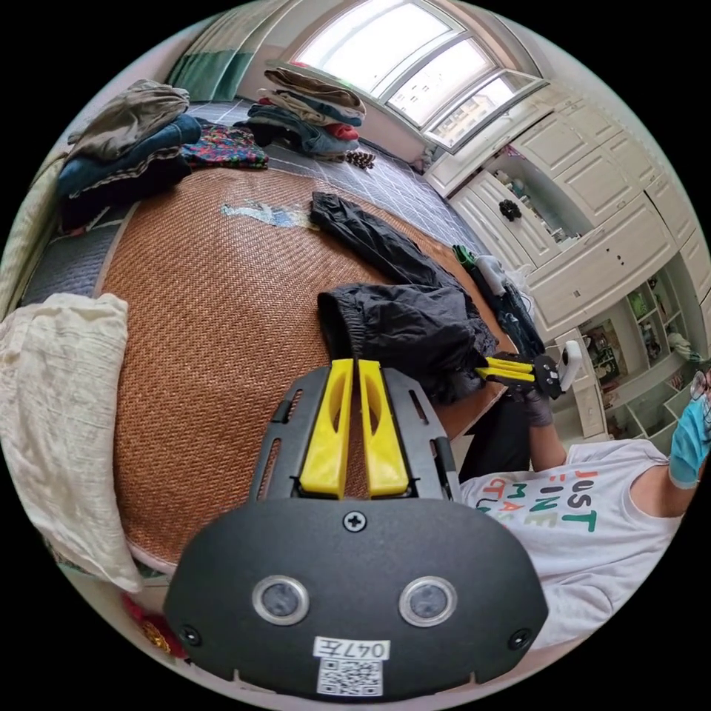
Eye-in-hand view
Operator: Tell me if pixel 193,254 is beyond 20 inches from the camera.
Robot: no
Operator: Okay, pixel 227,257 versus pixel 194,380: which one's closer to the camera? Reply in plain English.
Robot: Pixel 194,380, I think.
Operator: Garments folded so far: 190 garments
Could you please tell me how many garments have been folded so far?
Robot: So far, 190 garments have been folded.
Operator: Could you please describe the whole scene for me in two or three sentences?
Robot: This is a fisheye view of a bedroom, with a bed covered by a woven brown mat and clothes both stacked in piles and lying loose on it. A person in a white printed T-shirt is on the right, near a black garment, and a gripper with yellow fingers is in the foreground. Behind the bed there are a bright window and pale cabinets with shelves.
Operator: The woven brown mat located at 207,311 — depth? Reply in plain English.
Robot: It's 7.3 inches away.
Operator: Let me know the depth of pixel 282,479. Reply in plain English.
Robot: 2.4 inches.
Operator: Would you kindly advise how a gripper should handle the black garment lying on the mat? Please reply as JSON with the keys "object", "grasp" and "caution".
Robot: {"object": "black garment", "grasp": "pinch a free edge of the fabric gently between the fingers and lift slowly", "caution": "avoid pinching the mat underneath or pulling hard on the fabric"}
